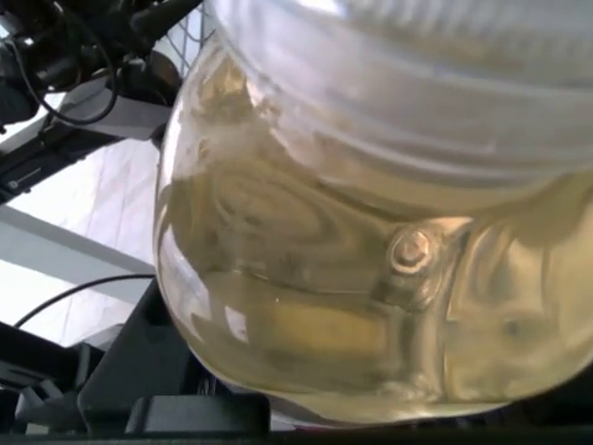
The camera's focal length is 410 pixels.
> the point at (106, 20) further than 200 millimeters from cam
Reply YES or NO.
YES.
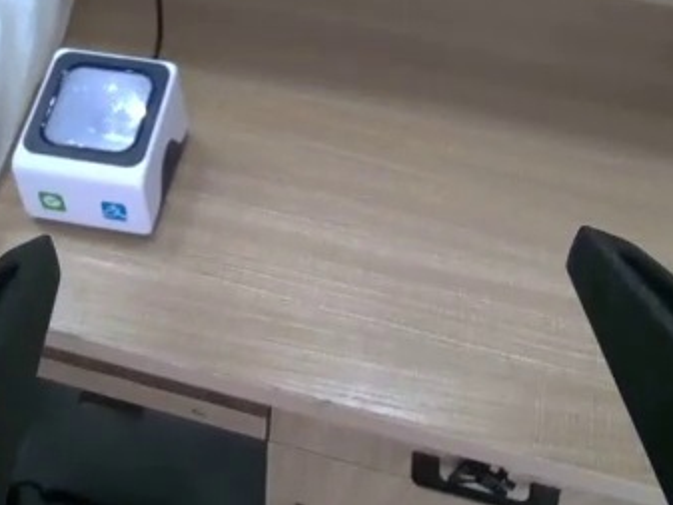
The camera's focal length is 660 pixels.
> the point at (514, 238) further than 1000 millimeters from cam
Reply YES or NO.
NO.
